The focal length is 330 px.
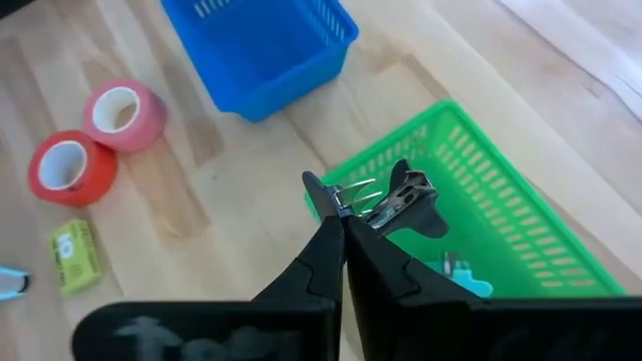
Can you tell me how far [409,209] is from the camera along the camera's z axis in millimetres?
143

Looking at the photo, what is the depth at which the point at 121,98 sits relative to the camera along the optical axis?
0.286 metres

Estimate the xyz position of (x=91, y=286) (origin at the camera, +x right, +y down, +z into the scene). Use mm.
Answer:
(-182, 86, 259)

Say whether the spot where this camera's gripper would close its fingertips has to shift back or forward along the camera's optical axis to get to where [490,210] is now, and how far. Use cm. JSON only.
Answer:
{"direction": "forward", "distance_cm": 11.5}

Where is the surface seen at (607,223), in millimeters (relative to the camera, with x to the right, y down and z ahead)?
(204, 31, 229)

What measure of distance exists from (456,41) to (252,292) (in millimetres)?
268

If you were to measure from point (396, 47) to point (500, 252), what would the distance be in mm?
186

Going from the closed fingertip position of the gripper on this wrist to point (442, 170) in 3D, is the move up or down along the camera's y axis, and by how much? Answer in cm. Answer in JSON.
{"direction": "up", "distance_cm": 2.5}

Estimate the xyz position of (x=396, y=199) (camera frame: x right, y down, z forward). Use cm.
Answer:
(3.4, 0.9, 14.5)

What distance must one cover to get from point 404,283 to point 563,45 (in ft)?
1.005

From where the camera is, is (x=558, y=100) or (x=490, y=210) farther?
(x=558, y=100)

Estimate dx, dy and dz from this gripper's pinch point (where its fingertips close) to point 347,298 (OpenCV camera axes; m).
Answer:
(0.009, 0.067, 0.125)

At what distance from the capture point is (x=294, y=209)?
25.8cm

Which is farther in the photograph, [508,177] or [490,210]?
[490,210]

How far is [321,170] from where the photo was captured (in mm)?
264

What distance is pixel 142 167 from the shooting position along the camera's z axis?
0.283 metres

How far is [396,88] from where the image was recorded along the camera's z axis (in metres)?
0.276

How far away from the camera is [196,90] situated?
298 millimetres

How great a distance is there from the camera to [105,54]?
32.2cm

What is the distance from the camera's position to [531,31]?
27.6 cm

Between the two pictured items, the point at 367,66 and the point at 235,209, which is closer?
the point at 235,209

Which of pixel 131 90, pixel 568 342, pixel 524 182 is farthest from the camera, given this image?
pixel 131 90

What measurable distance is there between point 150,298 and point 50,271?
0.094 meters

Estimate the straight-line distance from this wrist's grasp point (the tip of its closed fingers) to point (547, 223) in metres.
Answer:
0.142

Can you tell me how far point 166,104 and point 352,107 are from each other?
17.0 centimetres

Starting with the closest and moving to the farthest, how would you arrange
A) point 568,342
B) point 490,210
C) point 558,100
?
1. point 568,342
2. point 490,210
3. point 558,100

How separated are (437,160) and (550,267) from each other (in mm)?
99
